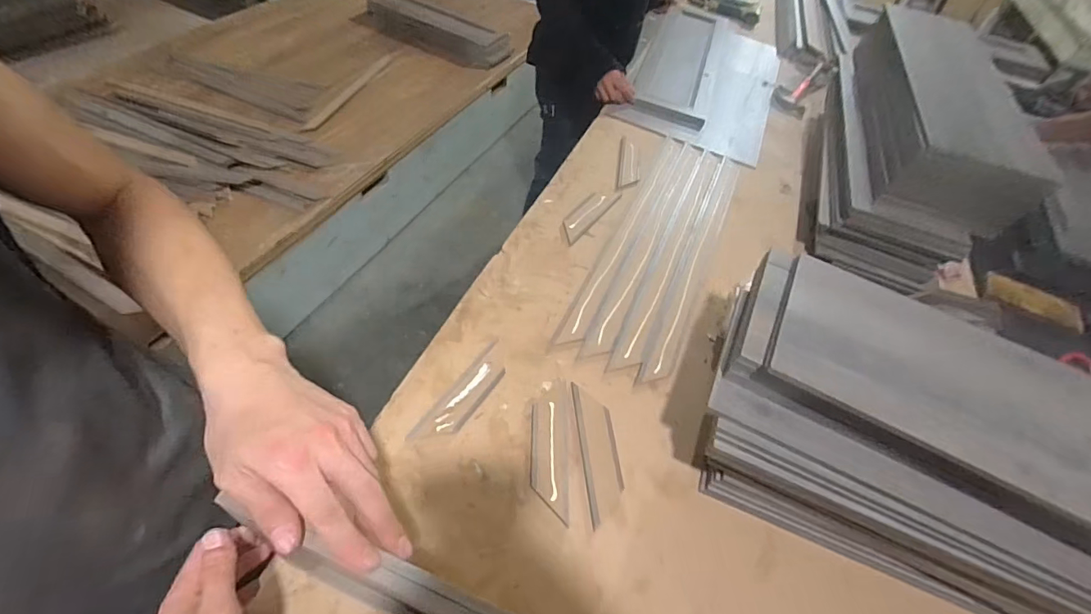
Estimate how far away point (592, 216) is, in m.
0.884
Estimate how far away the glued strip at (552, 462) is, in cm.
60.5
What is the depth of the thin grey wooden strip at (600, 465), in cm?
61.0
